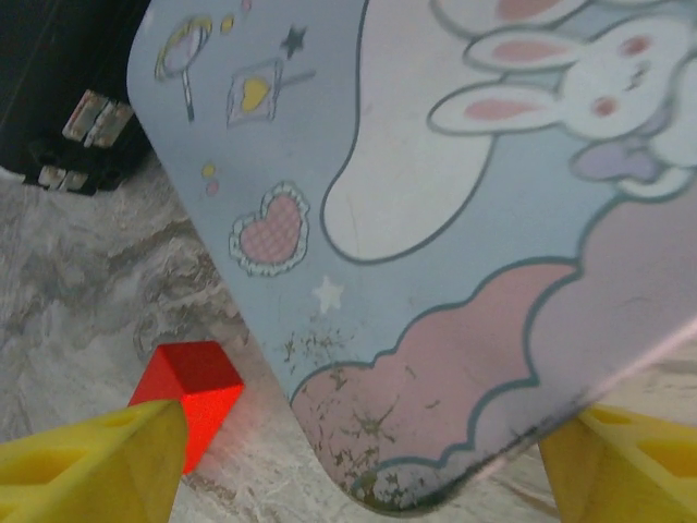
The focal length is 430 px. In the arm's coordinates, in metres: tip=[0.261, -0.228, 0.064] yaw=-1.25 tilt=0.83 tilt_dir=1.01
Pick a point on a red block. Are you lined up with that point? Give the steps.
Red block: pixel (194, 387)
Where the gripper would land if lowered straight down: (449, 395)
Gap right in the picture ≈ -0.096 m
Gap up in the picture ≈ -0.002 m
Picture right, in the arm's axes = (cos(yaw), sin(yaw)) = (cos(-1.25), sin(-1.25)) = (0.315, -0.949)
Picture up, in the arm's axes = (-sin(yaw), cos(yaw)) = (0.949, 0.315)
Move = gap right * picture right + gap up * picture up = -0.096 * (0.315, -0.949) + (-0.002) * (0.949, 0.315) = (-0.032, 0.090) m
New position = tip + move = (0.261, -0.228) + (-0.032, 0.090) = (0.229, -0.138) m
Length of the move = sqrt((-0.032)^2 + 0.090^2) = 0.096 m
Lined up (within 0.02 m)? 0.096 >= 0.02, so no
